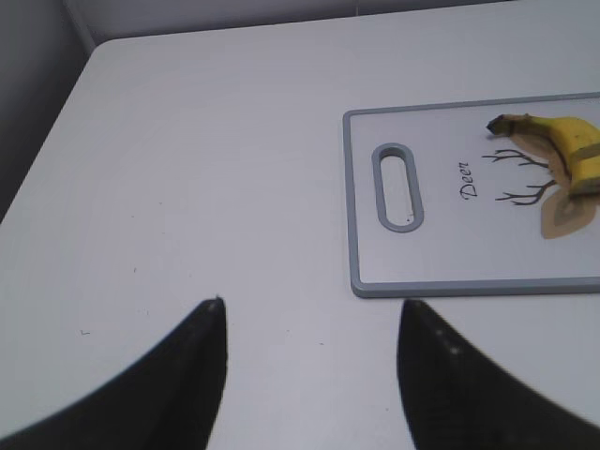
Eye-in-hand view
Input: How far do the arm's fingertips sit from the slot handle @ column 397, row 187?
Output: Around 33.1 centimetres.
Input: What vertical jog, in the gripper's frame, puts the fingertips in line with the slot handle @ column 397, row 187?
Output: 5.8 centimetres down.
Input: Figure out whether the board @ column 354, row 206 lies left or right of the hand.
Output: Right.
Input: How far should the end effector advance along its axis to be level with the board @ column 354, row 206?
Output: Around 29.5 centimetres.
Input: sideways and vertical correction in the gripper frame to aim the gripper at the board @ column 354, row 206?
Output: 4.4 centimetres right; 7.1 centimetres down.
